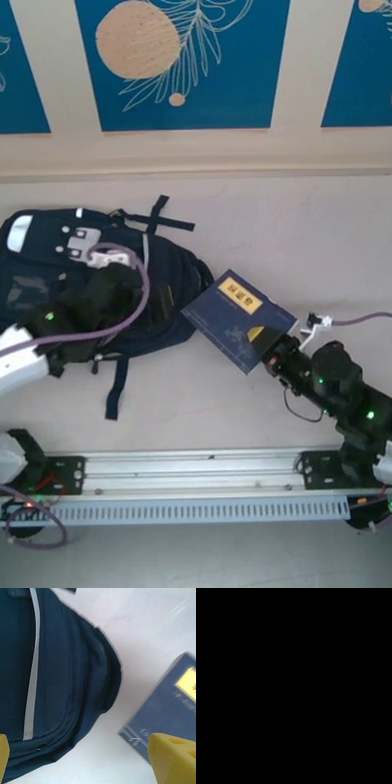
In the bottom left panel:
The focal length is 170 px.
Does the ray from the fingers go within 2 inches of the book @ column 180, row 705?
no
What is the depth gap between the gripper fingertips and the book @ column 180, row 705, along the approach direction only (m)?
0.088 metres
